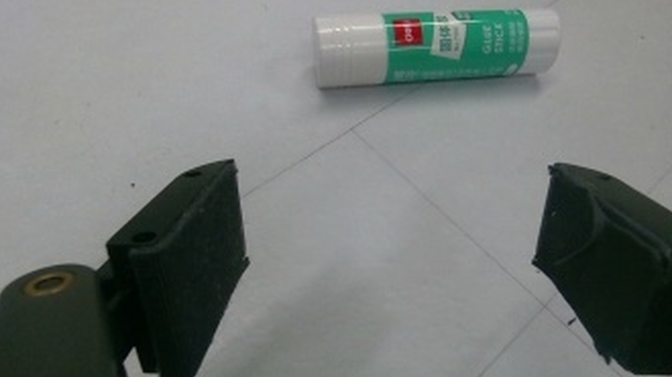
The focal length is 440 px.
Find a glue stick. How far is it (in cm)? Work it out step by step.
Pixel: (414, 45)
Edges: (316, 52), (558, 39)
Size in pixels = sqrt((558 - 316)**2 + (52 - 39)**2) = 242 px
Real size ~ 9.4 cm
Depth = focal length * real size / size in pixels = 440 * 9.4 / 242 = 17.1 cm
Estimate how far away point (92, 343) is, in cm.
6.0
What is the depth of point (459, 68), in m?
0.171
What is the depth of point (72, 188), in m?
0.147
